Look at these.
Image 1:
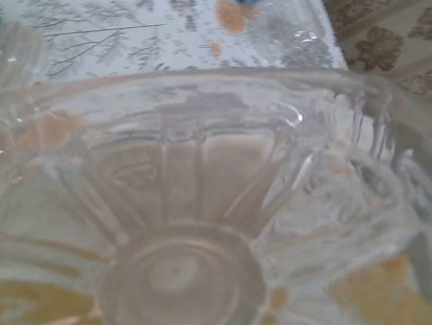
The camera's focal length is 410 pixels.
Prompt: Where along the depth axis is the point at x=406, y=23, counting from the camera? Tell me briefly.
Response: The scene depth at the point at x=406, y=23 is 0.574 meters.

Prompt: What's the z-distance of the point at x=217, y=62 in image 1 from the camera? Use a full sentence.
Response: The distance from the camera to the point at x=217, y=62 in image 1 is 0.394 meters.

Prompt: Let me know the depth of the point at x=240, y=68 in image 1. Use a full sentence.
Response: The estimated depth of the point at x=240, y=68 in image 1 from the camera is 0.389 meters.

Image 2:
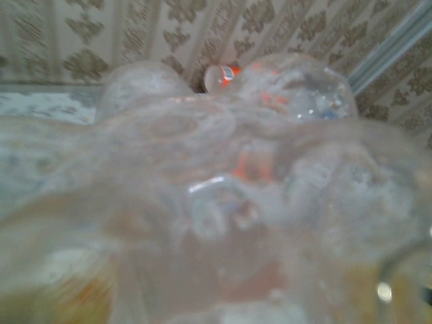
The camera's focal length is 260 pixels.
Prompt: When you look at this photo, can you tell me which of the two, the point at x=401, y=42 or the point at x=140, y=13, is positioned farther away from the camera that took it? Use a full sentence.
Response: For the point at x=401, y=42 versus the point at x=140, y=13, the deeper object is the point at x=401, y=42.

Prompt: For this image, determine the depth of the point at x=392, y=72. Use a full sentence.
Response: As far as I can tell, the point at x=392, y=72 is 0.689 meters from the camera.

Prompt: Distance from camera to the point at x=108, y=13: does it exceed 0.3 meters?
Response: yep

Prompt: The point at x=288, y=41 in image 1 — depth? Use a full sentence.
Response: The z-distance from the camera to the point at x=288, y=41 in image 1 is 0.488 meters.

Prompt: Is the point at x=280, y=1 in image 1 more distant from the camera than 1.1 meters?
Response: nope

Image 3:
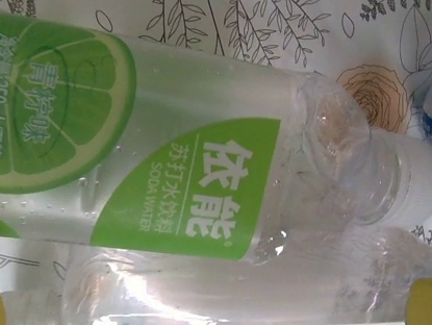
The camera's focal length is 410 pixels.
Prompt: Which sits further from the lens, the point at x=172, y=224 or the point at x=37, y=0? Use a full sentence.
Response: Between the point at x=172, y=224 and the point at x=37, y=0, the one that lies farther from the camera is the point at x=37, y=0.

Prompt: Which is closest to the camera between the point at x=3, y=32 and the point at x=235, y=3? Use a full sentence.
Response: From the camera's viewpoint, the closer of the point at x=3, y=32 and the point at x=235, y=3 is the point at x=3, y=32.

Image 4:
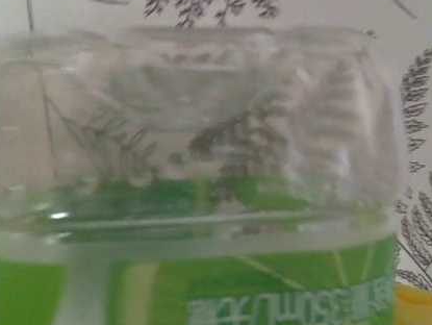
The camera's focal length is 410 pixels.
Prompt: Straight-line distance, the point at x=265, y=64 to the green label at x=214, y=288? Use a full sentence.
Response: distance from the point at x=265, y=64 to the green label at x=214, y=288 is roughly 0.060 meters

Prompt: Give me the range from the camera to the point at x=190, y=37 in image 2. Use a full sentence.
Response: Seen from the camera, the point at x=190, y=37 in image 2 lies at a depth of 0.461 meters.

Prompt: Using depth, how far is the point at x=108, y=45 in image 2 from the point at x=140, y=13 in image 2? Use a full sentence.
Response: The distance separating the point at x=108, y=45 in image 2 and the point at x=140, y=13 in image 2 is roughly 0.075 meters.

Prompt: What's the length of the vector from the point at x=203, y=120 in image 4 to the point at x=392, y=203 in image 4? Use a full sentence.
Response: Taking depth into account, the point at x=203, y=120 in image 4 and the point at x=392, y=203 in image 4 are 0.055 meters apart.

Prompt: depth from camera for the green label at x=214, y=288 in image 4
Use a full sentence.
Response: Looking through the camera, the green label at x=214, y=288 in image 4 is about 0.056 meters away.

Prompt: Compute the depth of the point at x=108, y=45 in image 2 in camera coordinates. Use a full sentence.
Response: As far as I can tell, the point at x=108, y=45 in image 2 is 0.421 meters from the camera.

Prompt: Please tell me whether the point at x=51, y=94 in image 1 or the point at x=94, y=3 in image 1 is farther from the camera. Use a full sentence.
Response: Of the point at x=51, y=94 in image 1 and the point at x=94, y=3 in image 1, the one sitting further away is the point at x=94, y=3 in image 1.

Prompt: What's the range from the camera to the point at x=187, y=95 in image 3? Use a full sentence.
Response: The distance between the lens and the point at x=187, y=95 in image 3 is 0.094 meters.

